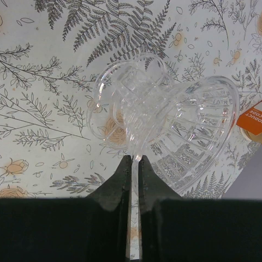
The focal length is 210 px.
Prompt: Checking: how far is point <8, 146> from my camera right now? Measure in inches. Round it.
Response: Around 8 inches.

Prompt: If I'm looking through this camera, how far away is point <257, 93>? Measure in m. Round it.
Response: Its depth is about 0.38 meters.

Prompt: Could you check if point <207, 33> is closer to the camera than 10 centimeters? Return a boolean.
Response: false

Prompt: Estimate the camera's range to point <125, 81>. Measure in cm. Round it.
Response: 23 centimeters from the camera.

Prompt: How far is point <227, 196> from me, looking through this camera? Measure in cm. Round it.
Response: I'd say 51 centimeters.

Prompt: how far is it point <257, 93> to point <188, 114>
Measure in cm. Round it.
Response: approx 24 centimeters

